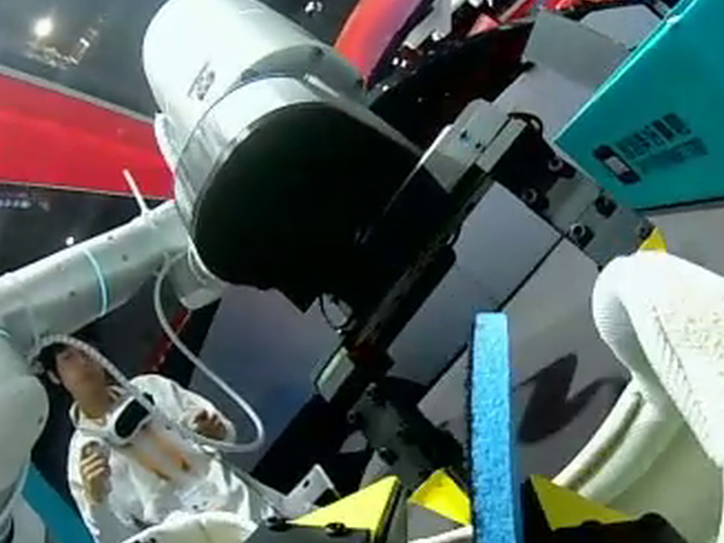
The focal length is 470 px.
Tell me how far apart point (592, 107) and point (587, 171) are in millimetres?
173

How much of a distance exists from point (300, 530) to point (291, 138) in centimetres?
10.4

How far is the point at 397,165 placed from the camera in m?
0.17

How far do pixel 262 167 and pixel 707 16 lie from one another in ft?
0.89

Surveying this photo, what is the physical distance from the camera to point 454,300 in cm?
254.9

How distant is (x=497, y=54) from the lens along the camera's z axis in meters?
2.41

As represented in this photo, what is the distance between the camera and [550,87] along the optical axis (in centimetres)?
234.8

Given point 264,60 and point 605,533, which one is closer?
point 605,533

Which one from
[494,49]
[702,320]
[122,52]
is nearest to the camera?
[702,320]

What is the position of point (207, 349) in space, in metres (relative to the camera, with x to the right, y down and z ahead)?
(-1.009, 0.469, 2.879)

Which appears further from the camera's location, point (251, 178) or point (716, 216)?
point (716, 216)

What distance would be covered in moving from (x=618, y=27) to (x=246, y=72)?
9.602 feet

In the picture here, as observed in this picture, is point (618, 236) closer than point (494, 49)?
Yes

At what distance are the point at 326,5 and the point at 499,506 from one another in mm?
7147

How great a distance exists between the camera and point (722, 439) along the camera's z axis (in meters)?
0.05

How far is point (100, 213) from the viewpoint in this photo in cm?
594.6

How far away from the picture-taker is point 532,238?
8.052ft

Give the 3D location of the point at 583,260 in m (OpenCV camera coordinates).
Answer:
(0.298, -0.019, 0.588)

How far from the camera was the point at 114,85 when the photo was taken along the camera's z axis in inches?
201.28

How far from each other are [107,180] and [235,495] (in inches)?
229.60

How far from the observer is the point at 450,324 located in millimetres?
2565

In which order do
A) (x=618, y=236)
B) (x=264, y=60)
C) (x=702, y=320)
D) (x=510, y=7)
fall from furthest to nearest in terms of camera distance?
(x=510, y=7) > (x=264, y=60) > (x=618, y=236) > (x=702, y=320)

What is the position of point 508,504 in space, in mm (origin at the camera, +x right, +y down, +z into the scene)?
(26, 44, 78)
